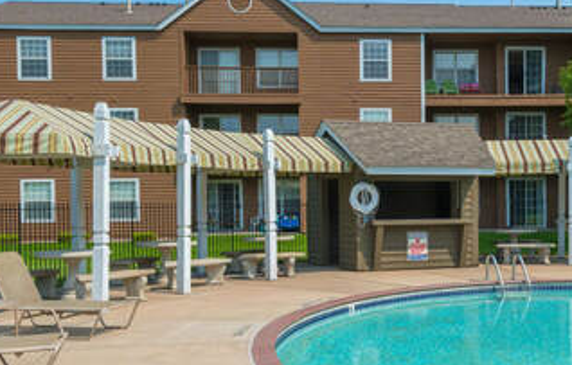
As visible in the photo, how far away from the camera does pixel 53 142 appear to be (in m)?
9.97

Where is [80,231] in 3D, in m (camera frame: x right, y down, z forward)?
(-4.18, 1.02, 13.36)

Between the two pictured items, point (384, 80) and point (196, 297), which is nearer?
point (196, 297)

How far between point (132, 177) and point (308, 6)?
39.5ft

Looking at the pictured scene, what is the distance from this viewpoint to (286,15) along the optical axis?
25884mm

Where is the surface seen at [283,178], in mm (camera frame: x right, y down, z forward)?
(-31, -147, 27259)

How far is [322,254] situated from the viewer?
17240 mm

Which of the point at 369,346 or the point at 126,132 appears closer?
the point at 369,346

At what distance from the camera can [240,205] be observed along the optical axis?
27.1 m

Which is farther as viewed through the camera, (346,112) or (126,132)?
(346,112)

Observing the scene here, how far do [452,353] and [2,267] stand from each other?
251 inches

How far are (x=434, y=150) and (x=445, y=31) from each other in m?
11.4

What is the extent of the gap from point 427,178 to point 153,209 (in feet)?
41.9

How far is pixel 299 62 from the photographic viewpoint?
2572 centimetres

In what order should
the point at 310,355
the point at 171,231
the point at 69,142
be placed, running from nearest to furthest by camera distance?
the point at 310,355, the point at 69,142, the point at 171,231

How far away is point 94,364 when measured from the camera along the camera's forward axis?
6928 mm

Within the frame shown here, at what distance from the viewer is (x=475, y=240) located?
1582 cm

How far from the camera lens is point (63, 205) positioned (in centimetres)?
2596

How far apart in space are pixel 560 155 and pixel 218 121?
15.3m

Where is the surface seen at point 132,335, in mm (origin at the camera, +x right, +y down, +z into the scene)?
(-1983, 2022, 8381)

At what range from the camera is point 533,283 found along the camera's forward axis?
42.4 ft

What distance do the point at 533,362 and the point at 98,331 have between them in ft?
19.5

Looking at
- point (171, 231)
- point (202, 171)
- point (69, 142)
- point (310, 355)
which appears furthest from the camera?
point (171, 231)
